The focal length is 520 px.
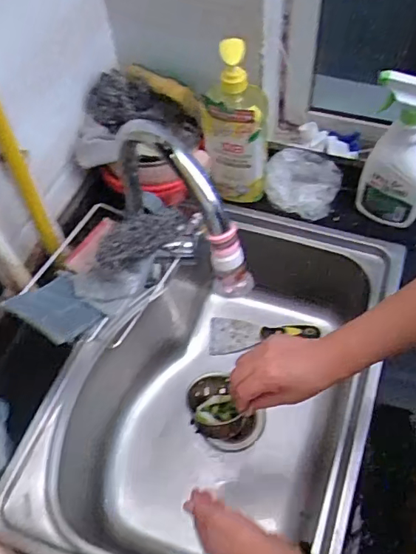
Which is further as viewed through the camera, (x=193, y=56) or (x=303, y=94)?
(x=303, y=94)

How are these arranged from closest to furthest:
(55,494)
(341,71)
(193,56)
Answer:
1. (55,494)
2. (193,56)
3. (341,71)

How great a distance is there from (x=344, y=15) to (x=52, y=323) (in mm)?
715

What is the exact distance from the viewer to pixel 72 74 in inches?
32.69

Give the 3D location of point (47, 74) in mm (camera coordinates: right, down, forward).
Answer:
(-244, -308, 808)

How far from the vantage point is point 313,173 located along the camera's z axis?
88.5cm

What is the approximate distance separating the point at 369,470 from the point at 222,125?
1.679 ft

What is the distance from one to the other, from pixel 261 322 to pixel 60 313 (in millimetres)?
448

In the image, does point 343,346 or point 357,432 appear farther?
point 357,432

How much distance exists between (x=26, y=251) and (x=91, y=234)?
150 mm

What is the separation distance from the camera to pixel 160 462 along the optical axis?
0.90 metres

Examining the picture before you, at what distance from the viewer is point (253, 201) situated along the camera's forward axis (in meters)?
0.89

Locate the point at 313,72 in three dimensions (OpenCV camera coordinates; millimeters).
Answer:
(196, -378, 961)

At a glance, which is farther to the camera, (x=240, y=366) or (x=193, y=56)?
(x=193, y=56)

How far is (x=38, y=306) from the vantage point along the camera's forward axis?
0.59 m

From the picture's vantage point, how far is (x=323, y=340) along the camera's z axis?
0.55 metres

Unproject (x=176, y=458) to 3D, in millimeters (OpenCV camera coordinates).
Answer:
(-56, 323, 911)

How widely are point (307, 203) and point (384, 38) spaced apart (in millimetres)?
353

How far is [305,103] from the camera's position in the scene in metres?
1.00

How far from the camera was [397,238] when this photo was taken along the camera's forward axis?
83.2 centimetres

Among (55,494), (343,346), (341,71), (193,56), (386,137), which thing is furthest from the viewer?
(341,71)

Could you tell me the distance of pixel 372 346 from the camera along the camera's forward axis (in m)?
0.53

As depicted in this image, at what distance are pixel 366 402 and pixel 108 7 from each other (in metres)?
0.67
